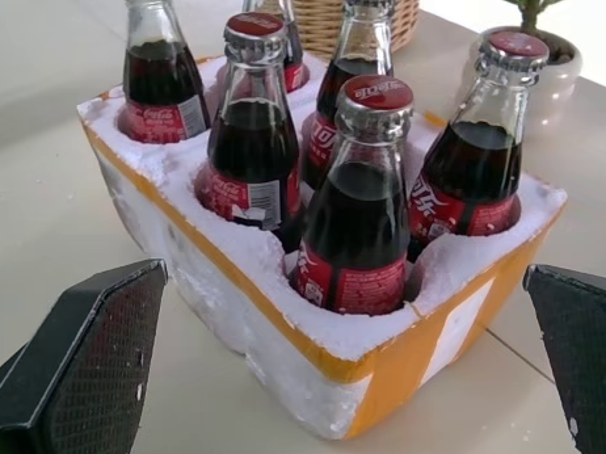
Query: Camera distance of the spot at pixel x=580, y=315?
[1] 0.050 m [2] 0.262 m [3] 0.087 m [4] 0.151 m
Result: [3] 0.087 m
Query: Does the spot at pixel x=298, y=382 lie beyond 0.54 m of the camera?
[1] No [2] Yes
Result: [1] No
Query: Check which of the spot at pixel x=362, y=320 and the spot at pixel x=268, y=108 is farther from the camera.
[1] the spot at pixel x=268, y=108 [2] the spot at pixel x=362, y=320
Result: [1] the spot at pixel x=268, y=108
Query: For this image, is the camera closer to the spot at pixel x=356, y=239 or not, when compared with the spot at pixel x=310, y=4?
[1] No [2] Yes
Result: [2] Yes
Query: What's the distance from my viewpoint to the spot at pixel x=316, y=147?
[1] 0.606 m [2] 0.305 m [3] 1.207 m [4] 2.401 m
Result: [2] 0.305 m
Query: Between the spot at pixel x=356, y=239 and the spot at pixel x=316, y=147, how far is it?
[1] 0.232 m [2] 0.111 m
Result: [2] 0.111 m
Query: Tell me how far it is between the spot at pixel x=362, y=320 and the spot at pixel x=580, y=315.
[1] 0.127 m [2] 0.086 m [3] 0.058 m
Result: [1] 0.127 m
